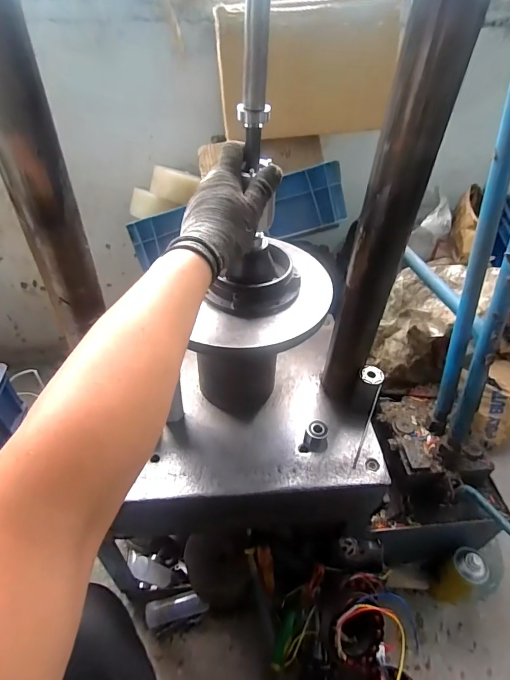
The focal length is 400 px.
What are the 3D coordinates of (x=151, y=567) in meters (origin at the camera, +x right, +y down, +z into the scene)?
(-0.204, 0.450, 0.782)

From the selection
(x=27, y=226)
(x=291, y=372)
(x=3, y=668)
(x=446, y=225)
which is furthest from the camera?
(x=446, y=225)

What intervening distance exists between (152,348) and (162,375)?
2.2 centimetres

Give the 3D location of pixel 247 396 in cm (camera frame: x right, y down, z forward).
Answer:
(-1.2, 9.1, 64.1)

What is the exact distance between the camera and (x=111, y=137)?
0.93 metres

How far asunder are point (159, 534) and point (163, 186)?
77.1cm

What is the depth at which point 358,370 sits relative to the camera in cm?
64.1

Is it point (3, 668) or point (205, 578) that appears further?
point (205, 578)

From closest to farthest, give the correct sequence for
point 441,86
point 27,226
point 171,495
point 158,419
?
point 158,419
point 441,86
point 27,226
point 171,495

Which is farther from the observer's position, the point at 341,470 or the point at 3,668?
the point at 341,470

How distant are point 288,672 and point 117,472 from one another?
2.443 ft

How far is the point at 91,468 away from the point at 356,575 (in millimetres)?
711

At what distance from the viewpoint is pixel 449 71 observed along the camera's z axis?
0.37 meters

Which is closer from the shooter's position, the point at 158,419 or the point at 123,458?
the point at 123,458

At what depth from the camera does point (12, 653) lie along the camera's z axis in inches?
7.22

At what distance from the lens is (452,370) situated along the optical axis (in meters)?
0.67

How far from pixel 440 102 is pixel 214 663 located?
3.147 ft

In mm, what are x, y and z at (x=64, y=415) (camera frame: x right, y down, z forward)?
(-115, 46, 240)

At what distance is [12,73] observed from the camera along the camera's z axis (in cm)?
34.6

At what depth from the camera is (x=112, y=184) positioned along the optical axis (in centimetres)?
100.3

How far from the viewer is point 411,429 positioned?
2.442ft

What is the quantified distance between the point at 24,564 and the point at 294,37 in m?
0.86

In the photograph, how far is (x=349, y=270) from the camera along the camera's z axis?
547 mm
